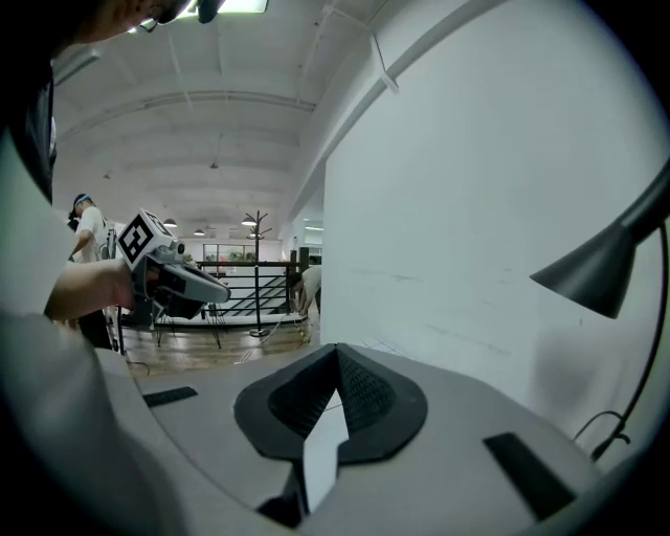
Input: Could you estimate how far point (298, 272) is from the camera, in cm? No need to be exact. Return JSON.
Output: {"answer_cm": 276}
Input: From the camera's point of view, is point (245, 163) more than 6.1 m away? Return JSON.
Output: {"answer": false}
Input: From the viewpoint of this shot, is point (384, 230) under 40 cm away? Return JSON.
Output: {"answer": false}
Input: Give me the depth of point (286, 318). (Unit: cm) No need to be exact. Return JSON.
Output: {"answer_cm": 263}
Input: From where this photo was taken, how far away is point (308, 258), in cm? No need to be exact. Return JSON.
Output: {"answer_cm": 270}
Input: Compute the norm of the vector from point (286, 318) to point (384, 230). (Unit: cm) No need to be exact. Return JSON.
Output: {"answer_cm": 247}
